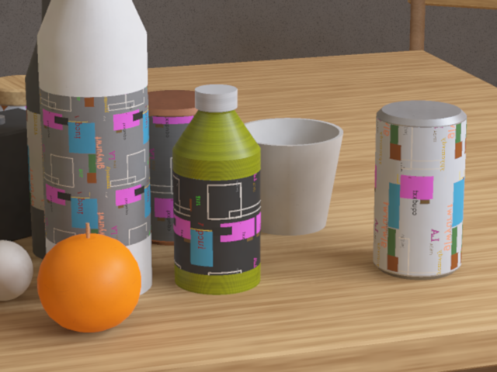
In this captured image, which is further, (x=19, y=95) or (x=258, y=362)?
(x=19, y=95)

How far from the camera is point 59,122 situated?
108.4cm

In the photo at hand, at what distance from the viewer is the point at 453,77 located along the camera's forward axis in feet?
5.891

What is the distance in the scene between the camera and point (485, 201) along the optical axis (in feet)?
4.404

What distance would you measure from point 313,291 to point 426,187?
0.111 metres

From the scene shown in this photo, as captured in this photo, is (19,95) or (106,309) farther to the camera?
(19,95)

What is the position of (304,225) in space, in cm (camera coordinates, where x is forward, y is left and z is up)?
(125.6, -4.4, -3.2)

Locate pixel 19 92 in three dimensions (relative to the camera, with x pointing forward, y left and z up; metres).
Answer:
(1.320, 0.192, 0.078)

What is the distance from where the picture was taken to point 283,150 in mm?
1224

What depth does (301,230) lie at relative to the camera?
1.257 metres

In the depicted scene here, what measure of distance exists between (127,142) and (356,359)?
0.218 m

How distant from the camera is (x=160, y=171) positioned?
3.981 ft

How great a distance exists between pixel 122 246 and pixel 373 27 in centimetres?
365.9

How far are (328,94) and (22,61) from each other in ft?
8.581

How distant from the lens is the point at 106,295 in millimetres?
1031

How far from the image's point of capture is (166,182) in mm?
1215

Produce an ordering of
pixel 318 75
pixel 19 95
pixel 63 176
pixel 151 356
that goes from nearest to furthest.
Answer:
1. pixel 151 356
2. pixel 63 176
3. pixel 19 95
4. pixel 318 75
